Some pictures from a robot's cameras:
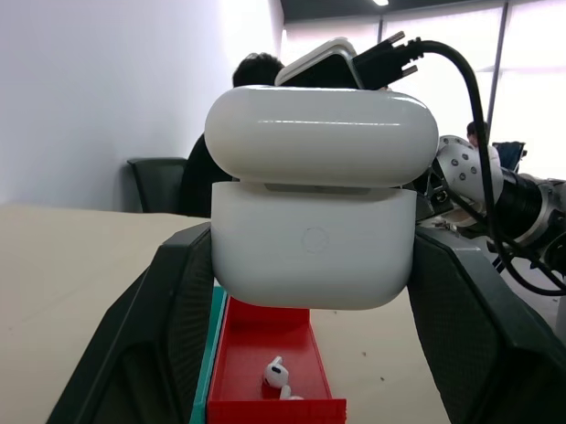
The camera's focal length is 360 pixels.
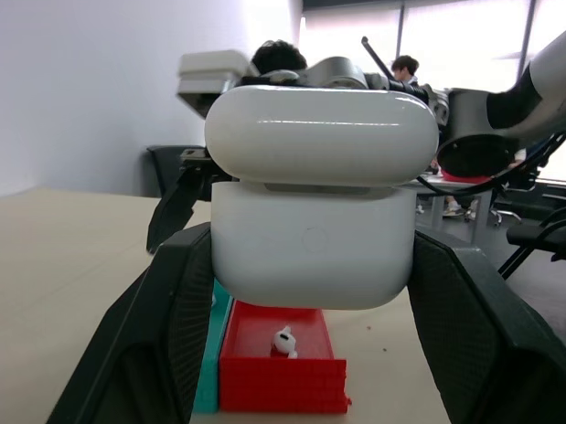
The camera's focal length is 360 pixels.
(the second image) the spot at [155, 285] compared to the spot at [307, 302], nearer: the spot at [155, 285]
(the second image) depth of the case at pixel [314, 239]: 8.5 cm
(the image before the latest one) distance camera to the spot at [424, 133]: 7.6 cm
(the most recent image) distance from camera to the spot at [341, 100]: 7.8 cm
